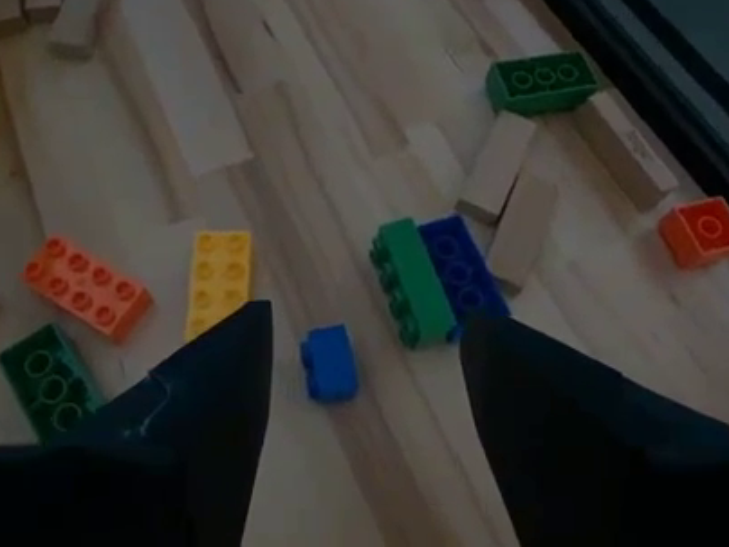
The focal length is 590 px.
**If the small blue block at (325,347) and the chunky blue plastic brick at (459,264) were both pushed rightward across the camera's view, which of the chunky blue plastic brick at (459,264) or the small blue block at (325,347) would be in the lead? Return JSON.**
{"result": "the chunky blue plastic brick"}

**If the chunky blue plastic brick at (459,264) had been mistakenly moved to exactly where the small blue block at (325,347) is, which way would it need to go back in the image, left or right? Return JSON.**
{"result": "right"}

